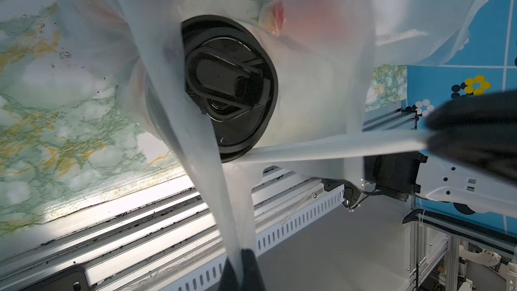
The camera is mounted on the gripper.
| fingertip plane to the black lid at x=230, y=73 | 8cm |
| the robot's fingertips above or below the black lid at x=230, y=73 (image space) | below |
